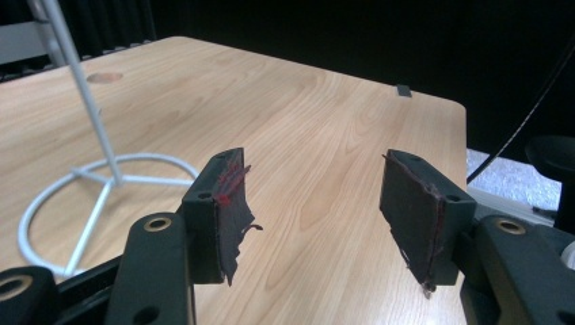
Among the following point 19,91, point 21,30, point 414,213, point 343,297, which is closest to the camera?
point 414,213

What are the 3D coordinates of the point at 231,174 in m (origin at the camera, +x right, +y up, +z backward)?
(-0.018, -0.003, -0.092)

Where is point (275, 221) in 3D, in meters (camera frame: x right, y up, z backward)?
(-0.010, -0.049, -0.247)

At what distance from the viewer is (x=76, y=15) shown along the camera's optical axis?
190.5 cm

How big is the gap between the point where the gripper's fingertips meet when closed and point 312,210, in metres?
0.152

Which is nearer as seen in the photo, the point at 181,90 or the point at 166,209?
the point at 166,209

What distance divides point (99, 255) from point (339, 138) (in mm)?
267

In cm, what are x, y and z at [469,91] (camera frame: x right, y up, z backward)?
(68.2, 26.9, -109.4)

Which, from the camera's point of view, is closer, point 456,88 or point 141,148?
point 141,148

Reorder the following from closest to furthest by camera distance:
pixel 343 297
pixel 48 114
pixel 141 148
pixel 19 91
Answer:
pixel 343 297 → pixel 141 148 → pixel 48 114 → pixel 19 91

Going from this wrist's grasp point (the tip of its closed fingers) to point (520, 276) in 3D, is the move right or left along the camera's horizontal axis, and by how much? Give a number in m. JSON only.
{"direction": "right", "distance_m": 0.032}

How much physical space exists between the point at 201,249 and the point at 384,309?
0.165 m

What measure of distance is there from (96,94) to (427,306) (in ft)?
1.504

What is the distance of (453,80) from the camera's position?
43.36 inches

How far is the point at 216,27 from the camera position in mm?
1530

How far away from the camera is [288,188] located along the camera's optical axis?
0.281 m

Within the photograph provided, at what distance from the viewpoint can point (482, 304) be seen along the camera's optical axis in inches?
2.50

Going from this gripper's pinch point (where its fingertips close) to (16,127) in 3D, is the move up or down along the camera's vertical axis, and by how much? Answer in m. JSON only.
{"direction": "up", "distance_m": 0.047}

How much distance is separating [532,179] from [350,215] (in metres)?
1.463

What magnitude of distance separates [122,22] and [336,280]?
103.22 inches

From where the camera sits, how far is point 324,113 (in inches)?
16.22

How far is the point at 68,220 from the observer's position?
0.231 m

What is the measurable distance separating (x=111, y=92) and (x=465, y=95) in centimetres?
116.6

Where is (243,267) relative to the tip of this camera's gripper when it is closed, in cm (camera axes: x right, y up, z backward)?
(-4.1, -6.7, -9.7)

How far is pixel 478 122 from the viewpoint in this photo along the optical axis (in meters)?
1.143

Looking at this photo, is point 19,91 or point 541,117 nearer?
point 19,91

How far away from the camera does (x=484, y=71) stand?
3.403ft
